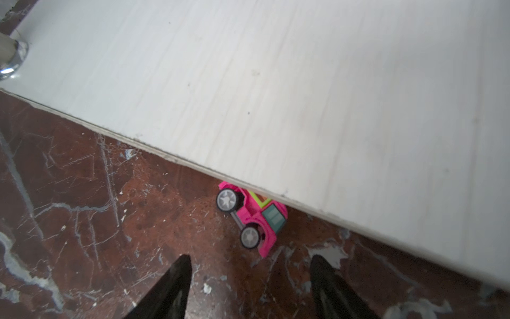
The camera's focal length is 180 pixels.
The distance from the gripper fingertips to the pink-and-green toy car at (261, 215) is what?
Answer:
approximately 2.4 cm
